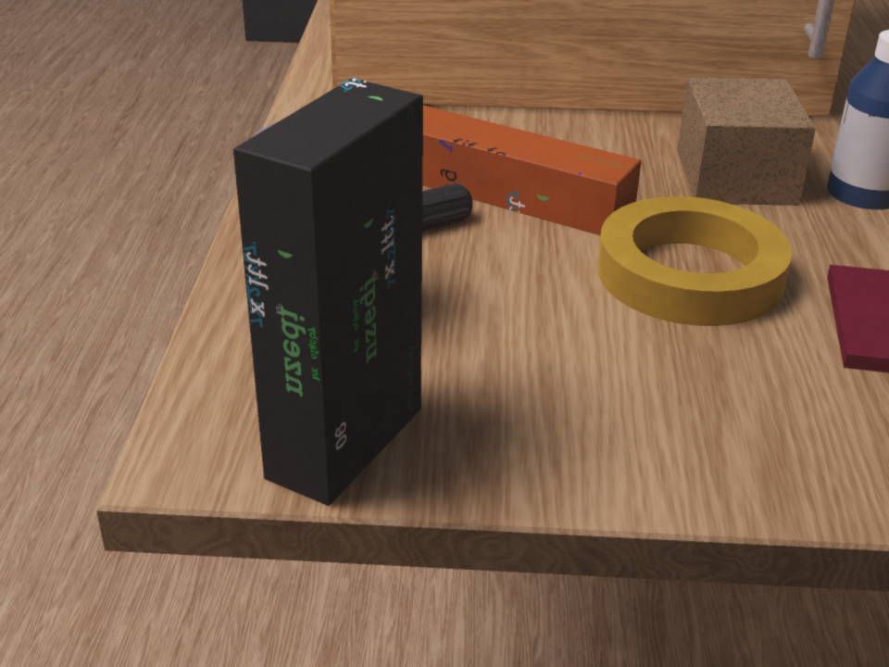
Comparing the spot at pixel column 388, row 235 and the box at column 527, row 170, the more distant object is the box at column 527, row 170.
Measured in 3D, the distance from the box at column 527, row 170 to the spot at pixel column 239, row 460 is 29.9 cm.
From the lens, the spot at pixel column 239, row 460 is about 57.3 cm away.
